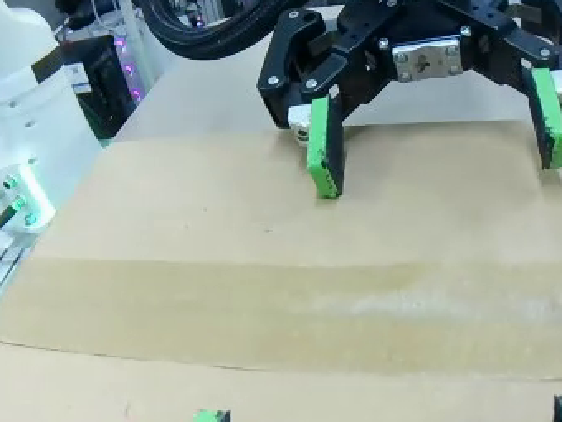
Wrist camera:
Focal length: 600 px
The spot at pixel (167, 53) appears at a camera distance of 87.8 inches.
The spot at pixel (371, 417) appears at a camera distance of 5.9 inches.
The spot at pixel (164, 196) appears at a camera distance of 10.1 inches.
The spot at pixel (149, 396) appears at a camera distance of 6.6 inches.
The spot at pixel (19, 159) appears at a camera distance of 26.1 inches.
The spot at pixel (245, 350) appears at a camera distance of 6.9 inches.
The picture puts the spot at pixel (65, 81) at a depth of 26.2 inches.
